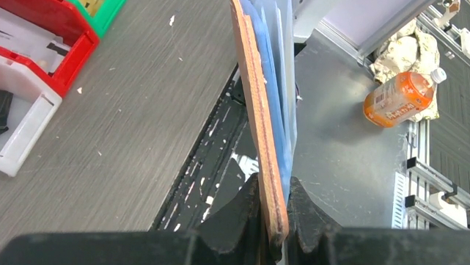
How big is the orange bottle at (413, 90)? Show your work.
Actual size ≈ 20.0 cm
Opposite edges: (368, 119), (443, 71)
Size in pixels = √((443 − 368)² + (119 − 71)²) = 89 px
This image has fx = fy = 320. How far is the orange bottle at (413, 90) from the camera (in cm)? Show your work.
Distance from the camera = focal length × actual size ÷ size in pixels = 320 × 20.0 ÷ 89 = 71.9 cm
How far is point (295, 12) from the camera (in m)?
0.514
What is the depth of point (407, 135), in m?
0.885
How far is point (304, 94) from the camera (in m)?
0.733
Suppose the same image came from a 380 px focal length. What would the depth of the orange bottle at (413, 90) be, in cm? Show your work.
Distance from the camera = focal length × actual size ÷ size in pixels = 380 × 20.0 ÷ 89 = 85.4 cm
